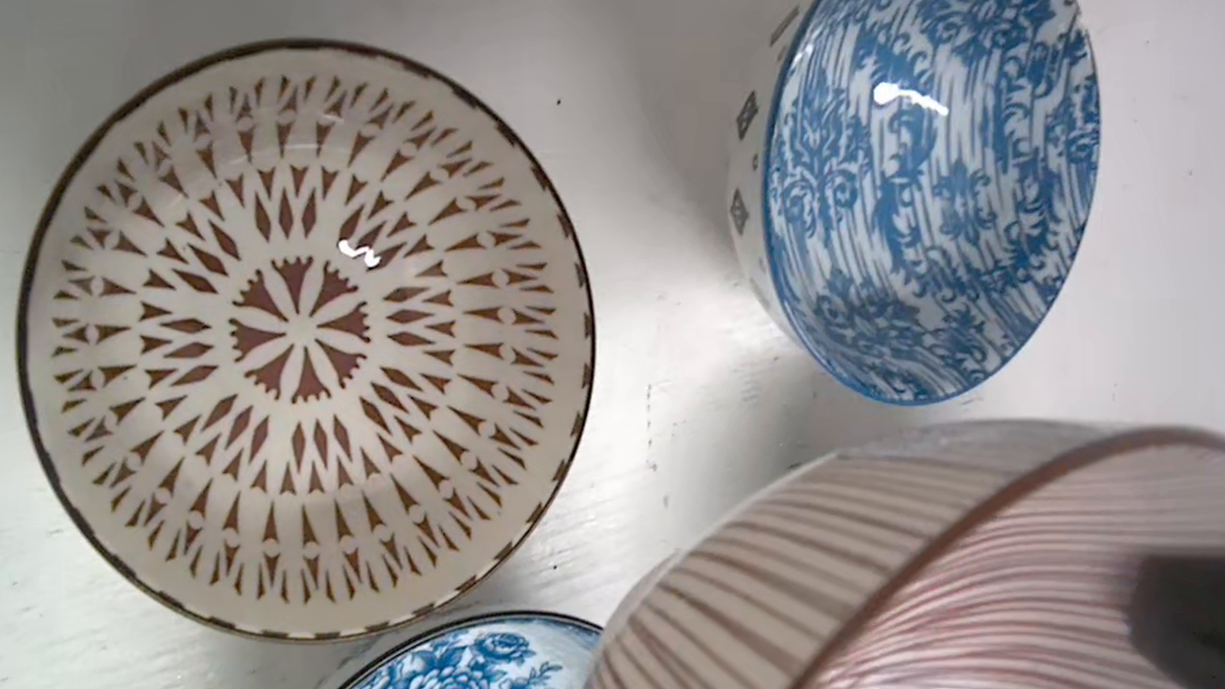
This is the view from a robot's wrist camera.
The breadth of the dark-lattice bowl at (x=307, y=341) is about 11.1 cm.
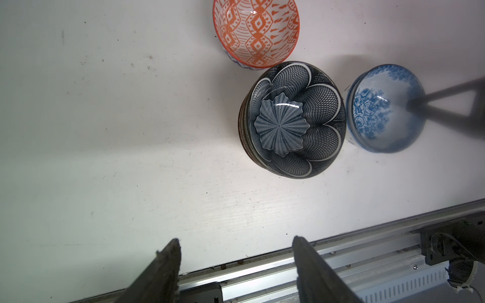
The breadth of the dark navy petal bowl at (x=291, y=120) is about 11.5 cm.
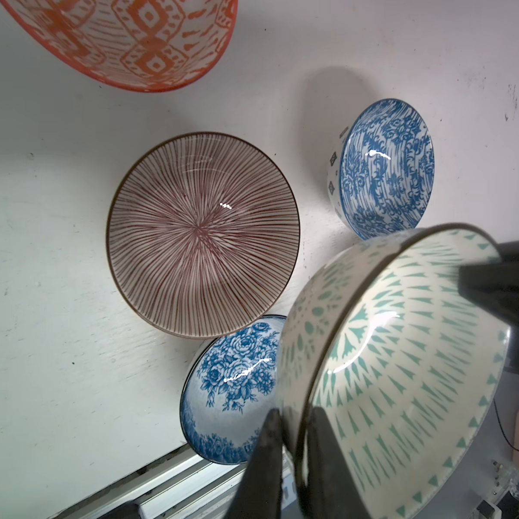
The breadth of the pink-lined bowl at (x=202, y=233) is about 11.3 cm.
